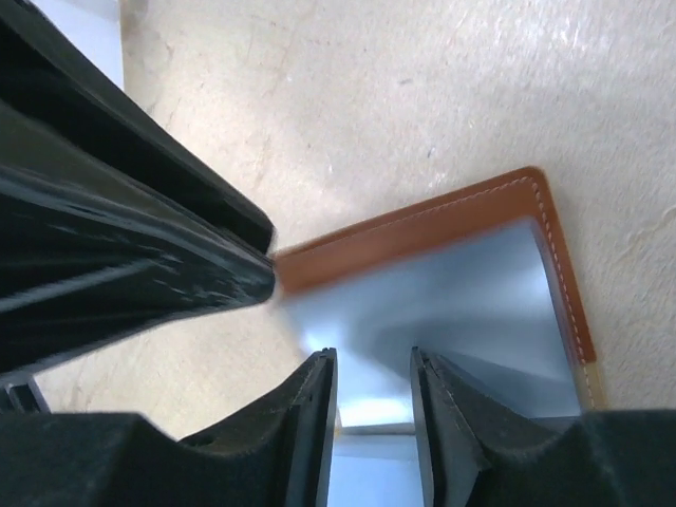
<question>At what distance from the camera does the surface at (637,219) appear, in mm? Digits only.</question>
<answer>116</answer>
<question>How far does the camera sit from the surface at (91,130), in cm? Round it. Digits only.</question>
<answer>10</answer>
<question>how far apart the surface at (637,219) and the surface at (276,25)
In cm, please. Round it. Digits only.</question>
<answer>17</answer>
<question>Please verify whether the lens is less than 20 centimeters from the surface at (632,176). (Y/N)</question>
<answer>Y</answer>
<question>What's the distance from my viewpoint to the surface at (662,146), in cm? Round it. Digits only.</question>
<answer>11</answer>
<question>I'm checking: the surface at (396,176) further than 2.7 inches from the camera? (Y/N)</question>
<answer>Y</answer>
